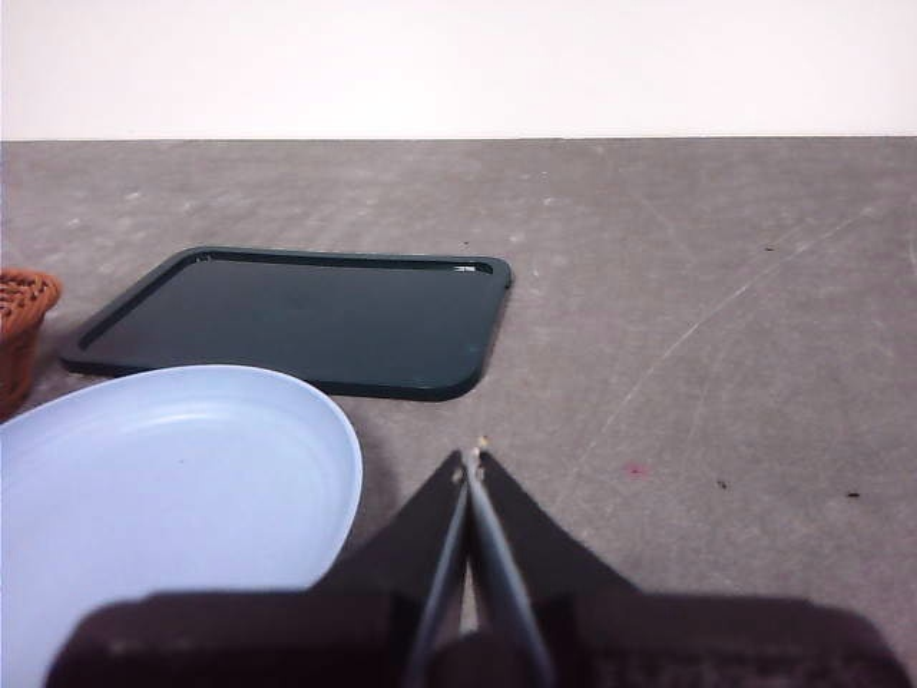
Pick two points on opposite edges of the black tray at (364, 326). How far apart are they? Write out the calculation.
True size ≈ 26.7 cm
Opposite edges: (97, 314), (493, 330)
Size in the image = √((493 − 97)² + (330 − 314)²) = 396 px
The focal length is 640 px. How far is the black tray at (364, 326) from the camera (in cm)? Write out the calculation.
Depth = focal length × true size ÷ size in the image = 640 × 26.7 ÷ 396 = 43.2 cm
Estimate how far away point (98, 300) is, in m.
0.47
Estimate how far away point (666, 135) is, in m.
0.73
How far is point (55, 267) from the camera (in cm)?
53.0
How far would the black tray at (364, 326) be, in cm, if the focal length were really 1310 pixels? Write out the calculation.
Depth = focal length × true size ÷ size in the image = 1310 × 26.7 ÷ 396 = 88.3 cm
